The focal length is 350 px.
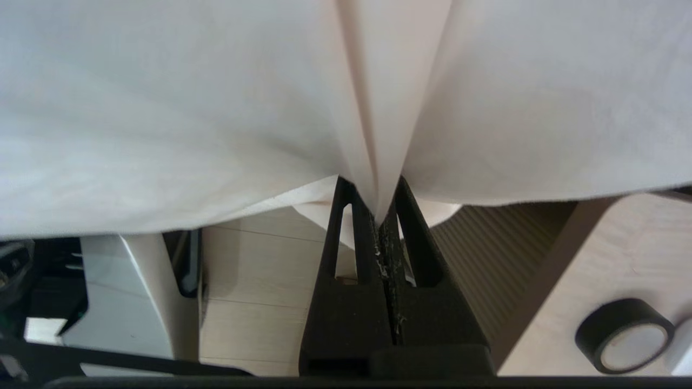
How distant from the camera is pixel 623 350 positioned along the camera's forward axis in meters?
0.240

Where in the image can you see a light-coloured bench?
(610,259)

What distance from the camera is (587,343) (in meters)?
0.247

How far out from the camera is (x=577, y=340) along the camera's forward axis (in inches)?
10.06
